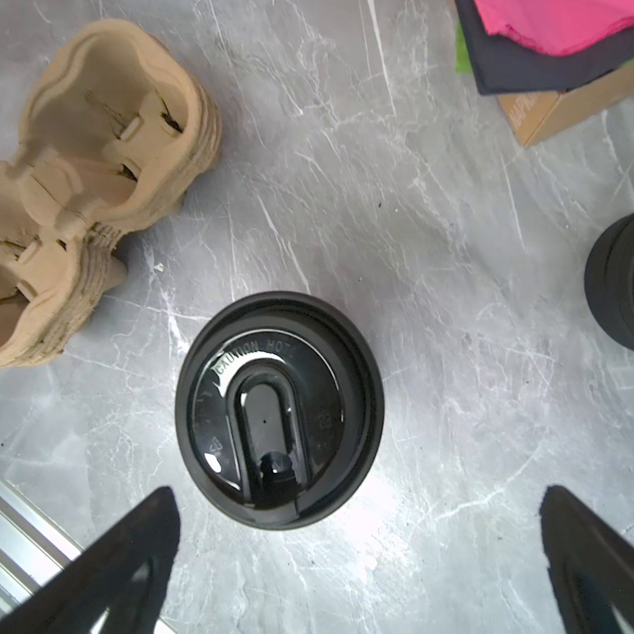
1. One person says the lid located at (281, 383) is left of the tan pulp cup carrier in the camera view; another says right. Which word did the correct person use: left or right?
Right
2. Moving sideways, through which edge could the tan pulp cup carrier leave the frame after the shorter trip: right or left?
Left
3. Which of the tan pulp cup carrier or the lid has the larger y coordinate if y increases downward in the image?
The lid
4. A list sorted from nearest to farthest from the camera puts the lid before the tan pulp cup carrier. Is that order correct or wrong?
Correct
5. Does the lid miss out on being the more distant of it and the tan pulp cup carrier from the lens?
Yes
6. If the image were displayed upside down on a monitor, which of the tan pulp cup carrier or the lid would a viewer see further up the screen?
The lid
